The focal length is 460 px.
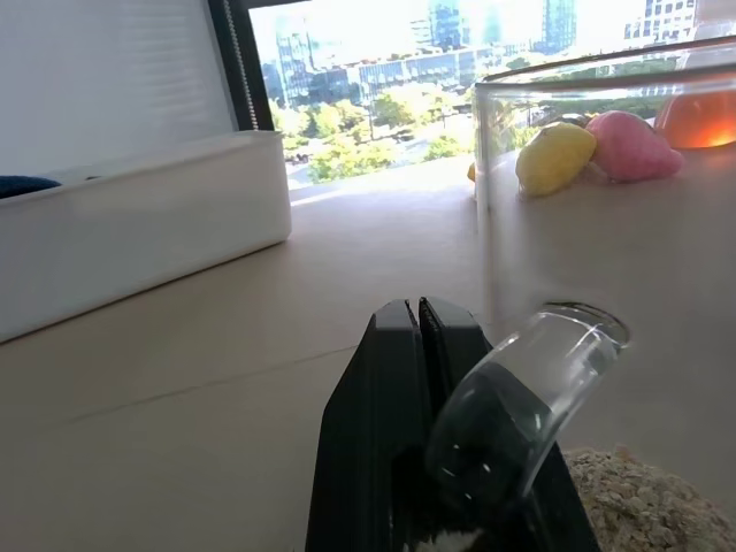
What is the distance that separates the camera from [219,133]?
63.6 centimetres

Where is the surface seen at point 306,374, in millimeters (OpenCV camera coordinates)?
(-33, 47, 223)

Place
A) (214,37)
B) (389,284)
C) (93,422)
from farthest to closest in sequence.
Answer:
(214,37) > (389,284) > (93,422)

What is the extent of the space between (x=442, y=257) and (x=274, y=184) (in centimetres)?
16.0

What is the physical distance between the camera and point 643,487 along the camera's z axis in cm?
11.5

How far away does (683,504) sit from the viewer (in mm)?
110

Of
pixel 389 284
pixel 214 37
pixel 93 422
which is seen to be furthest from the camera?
pixel 214 37

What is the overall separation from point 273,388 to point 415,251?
171mm

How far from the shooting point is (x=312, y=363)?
0.23 metres

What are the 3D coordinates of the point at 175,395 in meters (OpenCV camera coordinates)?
(-0.099, 0.058, 0.225)

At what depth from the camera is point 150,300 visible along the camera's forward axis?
34.2 cm

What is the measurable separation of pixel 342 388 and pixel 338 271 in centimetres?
27.3

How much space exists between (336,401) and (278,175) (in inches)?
13.60

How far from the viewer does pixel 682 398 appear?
15.4 centimetres

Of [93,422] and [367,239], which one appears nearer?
[93,422]

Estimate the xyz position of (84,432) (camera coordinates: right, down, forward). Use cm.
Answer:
(-13.5, 7.2, 20.8)

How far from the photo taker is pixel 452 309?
84 millimetres

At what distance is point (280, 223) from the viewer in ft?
1.32

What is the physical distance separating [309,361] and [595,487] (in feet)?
0.48

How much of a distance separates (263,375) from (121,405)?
73 millimetres

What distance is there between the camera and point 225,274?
367 millimetres

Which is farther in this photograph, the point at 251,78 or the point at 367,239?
the point at 251,78
